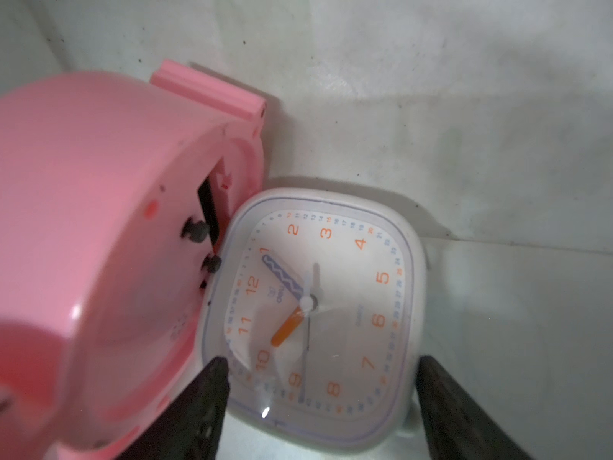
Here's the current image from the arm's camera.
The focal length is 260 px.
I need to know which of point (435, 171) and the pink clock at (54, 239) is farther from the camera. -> Of point (435, 171) and the pink clock at (54, 239), the more distant from the viewpoint is point (435, 171).
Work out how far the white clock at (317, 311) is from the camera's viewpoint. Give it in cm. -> The white clock at (317, 311) has a depth from the camera of 10.9 centimeters.
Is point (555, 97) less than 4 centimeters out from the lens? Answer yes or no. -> no
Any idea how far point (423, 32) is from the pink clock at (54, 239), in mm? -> Straight-line distance, point (423, 32) to the pink clock at (54, 239): 120 millimeters.
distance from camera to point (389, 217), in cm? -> From where the picture was taken, point (389, 217) is about 10.4 centimeters away.
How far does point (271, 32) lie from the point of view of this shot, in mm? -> The distance from the camera to point (271, 32) is 99 millimeters.
